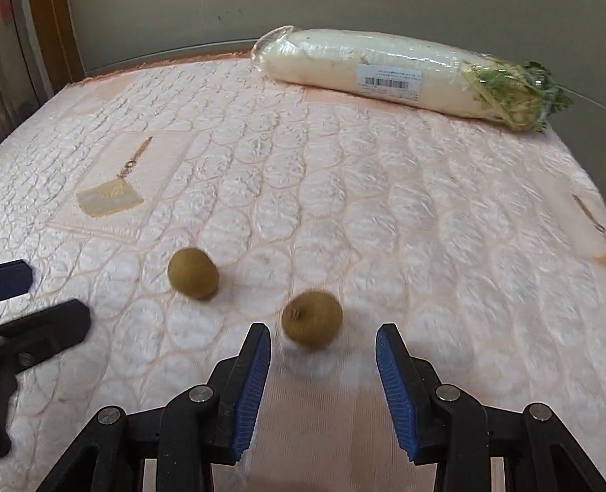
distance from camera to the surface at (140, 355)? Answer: ~13.1 centimeters
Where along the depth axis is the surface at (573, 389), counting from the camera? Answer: ~10.1 centimeters
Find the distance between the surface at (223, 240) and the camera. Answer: ~17.7 centimeters
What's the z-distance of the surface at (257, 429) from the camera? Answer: ~11.0 centimeters
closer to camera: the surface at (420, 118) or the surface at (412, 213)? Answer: The surface at (412, 213)
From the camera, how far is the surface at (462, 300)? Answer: ~14.3 centimeters
